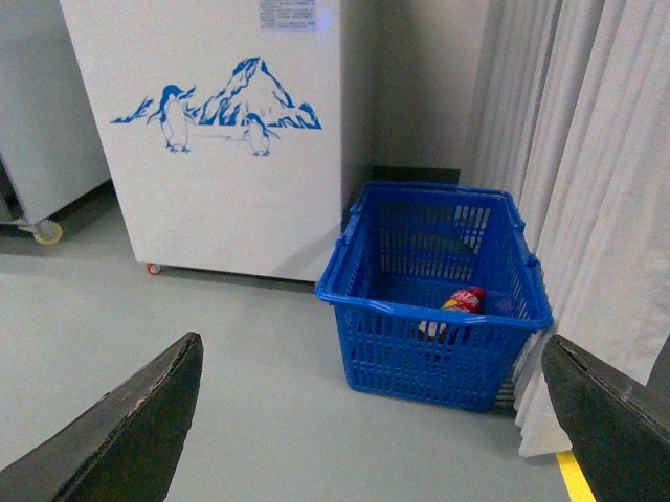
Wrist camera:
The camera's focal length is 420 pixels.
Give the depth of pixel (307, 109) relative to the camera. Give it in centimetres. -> I'd say 73.1 centimetres.
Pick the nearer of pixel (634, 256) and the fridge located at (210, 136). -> Pixel (634, 256) is nearer the lens.
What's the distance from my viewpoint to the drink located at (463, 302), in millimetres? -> The depth is 853 millimetres.
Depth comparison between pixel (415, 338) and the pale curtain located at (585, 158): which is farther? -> Pixel (415, 338) is farther.
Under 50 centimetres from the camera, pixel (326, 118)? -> no
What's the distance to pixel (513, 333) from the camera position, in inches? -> About 23.2 inches.
